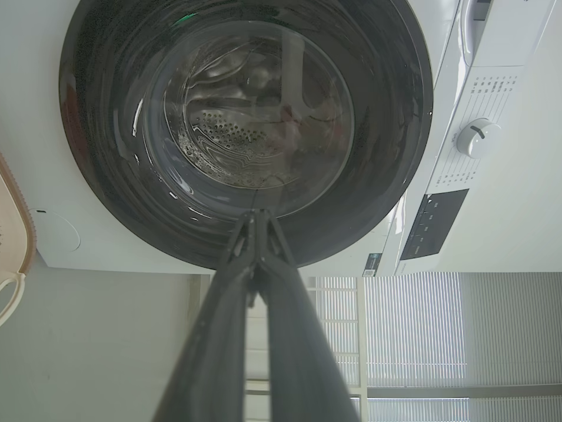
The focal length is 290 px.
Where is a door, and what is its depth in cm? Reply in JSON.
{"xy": [123, 192], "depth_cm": 45.3}
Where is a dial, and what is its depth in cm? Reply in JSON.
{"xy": [476, 138], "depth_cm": 41.9}
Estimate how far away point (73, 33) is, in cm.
33.1
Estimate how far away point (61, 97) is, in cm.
37.3
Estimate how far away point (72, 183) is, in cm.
49.0
